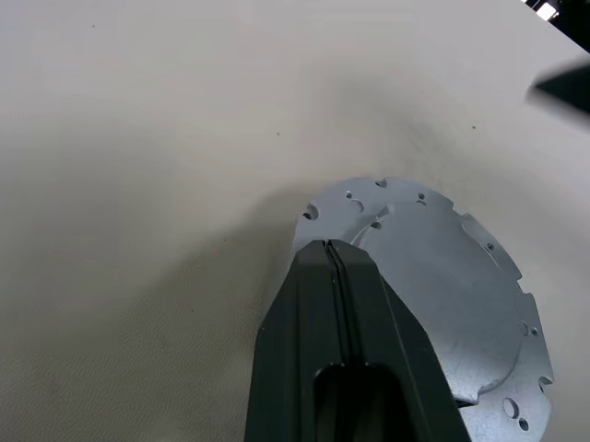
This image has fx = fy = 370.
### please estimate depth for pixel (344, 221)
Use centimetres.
about 11.7 centimetres

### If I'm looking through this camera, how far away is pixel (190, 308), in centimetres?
about 10.4 centimetres

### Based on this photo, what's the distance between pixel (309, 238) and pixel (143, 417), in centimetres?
about 6.4 centimetres

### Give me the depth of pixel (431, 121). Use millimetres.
about 195 millimetres

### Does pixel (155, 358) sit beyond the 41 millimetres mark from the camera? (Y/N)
Y

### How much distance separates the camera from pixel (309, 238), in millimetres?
about 110 millimetres

